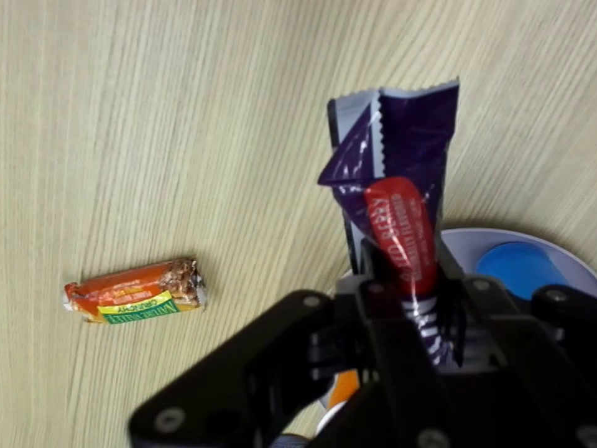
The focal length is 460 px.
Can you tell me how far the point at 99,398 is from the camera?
0.479m

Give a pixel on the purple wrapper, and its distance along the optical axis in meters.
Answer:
[394,187], 0.130 meters

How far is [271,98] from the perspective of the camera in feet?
1.050

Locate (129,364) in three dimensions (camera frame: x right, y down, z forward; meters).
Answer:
(-0.164, 0.137, 0.452)

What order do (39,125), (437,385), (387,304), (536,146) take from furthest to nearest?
(39,125) > (536,146) > (387,304) > (437,385)

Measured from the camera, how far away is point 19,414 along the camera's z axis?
1.663 ft

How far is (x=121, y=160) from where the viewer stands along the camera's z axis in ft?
1.168

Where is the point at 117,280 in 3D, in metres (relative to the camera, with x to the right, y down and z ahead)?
(-0.150, 0.048, 0.388)

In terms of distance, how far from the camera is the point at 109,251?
0.395 metres

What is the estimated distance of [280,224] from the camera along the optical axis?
362 millimetres

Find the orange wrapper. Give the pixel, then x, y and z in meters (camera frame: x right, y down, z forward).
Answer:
(133,291), at (-0.136, 0.056, 0.383)

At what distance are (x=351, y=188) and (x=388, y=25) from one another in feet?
0.656

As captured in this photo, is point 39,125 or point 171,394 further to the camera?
point 39,125

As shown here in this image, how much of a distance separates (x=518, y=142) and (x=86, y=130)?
0.315 m

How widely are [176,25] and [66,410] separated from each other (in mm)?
413

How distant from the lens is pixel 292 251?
14.63 inches

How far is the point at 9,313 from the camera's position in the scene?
44.3cm

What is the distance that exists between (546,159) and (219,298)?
281mm
